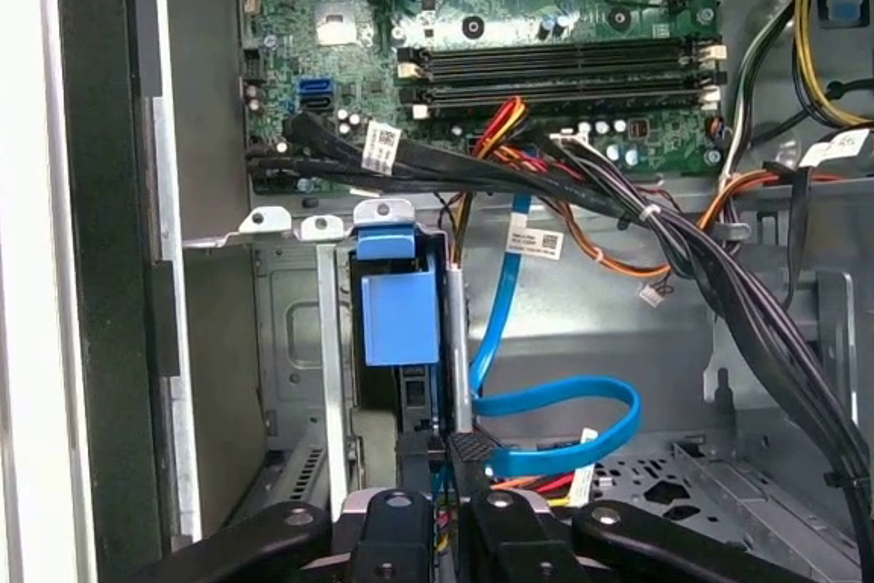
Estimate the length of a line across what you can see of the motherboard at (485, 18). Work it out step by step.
Physical size ≈ 24.2 cm
Edges: (242, 18), (716, 18)
Apparent size = 716 - 242 = 474 px
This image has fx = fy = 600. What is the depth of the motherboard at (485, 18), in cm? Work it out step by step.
Distance = focal length × physical size / apparent size = 600 × 24.2 / 474 = 30.6 cm
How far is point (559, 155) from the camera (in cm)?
25.9
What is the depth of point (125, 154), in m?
0.157
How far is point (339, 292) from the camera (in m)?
0.179
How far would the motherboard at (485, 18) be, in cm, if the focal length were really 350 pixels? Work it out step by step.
Distance = focal length × physical size / apparent size = 350 × 24.2 / 474 = 17.9 cm
